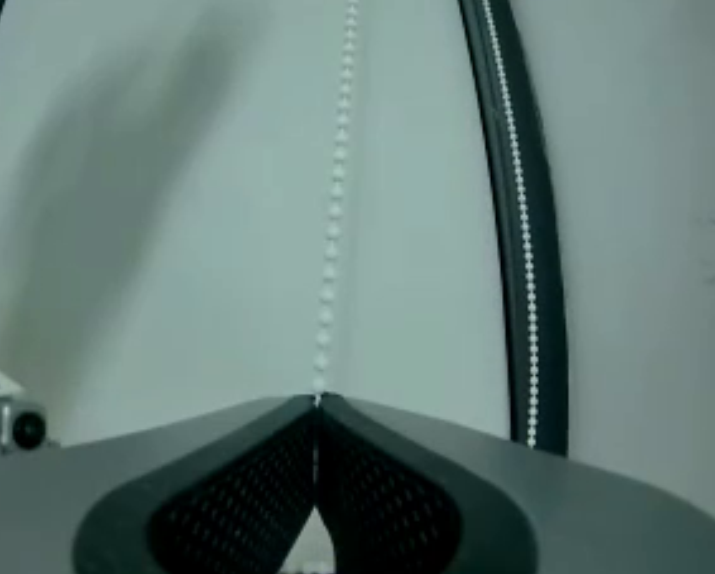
Of pixel (135, 241) and pixel (468, 484), the lower depth value goes to pixel (468, 484).
Of pixel (261, 542) and pixel (170, 61), the lower depth value goes to pixel (261, 542).
The 3D distance between pixel (210, 150) and pixel (261, 542) comes to 287 mm.
From the lens, pixel (210, 150) is about 290 mm away.
From the viewpoint of this photo, pixel (221, 150) is 289 mm away.
The distance of pixel (170, 61) from pixel (468, 484) is about 394 mm.
The estimated depth of pixel (77, 251) from the camera is 302 mm.
